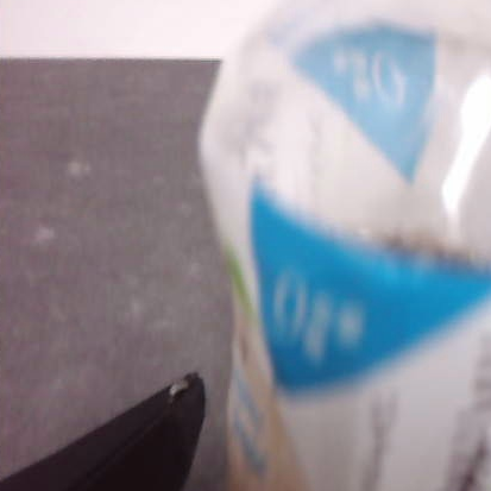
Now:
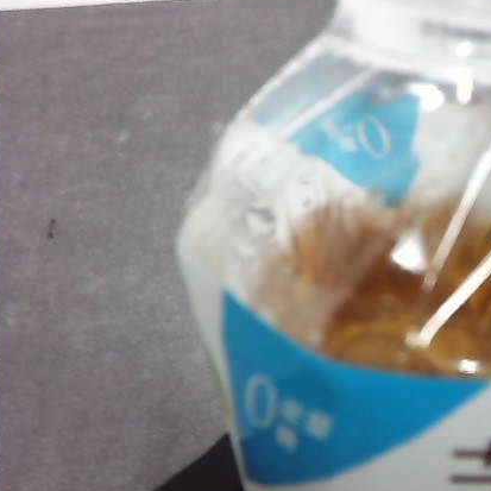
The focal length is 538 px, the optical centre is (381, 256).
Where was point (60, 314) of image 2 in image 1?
out of view
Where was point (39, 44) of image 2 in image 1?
out of view
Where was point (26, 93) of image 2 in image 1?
out of view
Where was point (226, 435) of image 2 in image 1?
on the gripper
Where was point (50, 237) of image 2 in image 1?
out of view
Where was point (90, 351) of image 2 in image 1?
out of view
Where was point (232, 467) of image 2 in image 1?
on the gripper
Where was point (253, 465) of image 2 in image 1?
on the gripper
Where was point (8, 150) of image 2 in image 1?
out of view
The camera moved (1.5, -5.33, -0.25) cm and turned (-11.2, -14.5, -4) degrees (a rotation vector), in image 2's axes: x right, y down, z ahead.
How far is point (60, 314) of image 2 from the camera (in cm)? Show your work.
In image 1: out of view, so can't triangulate
Estimated depth: about 28.3 cm
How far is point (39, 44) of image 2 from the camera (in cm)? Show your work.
In image 1: out of view, so can't triangulate
Estimated depth: about 46.6 cm
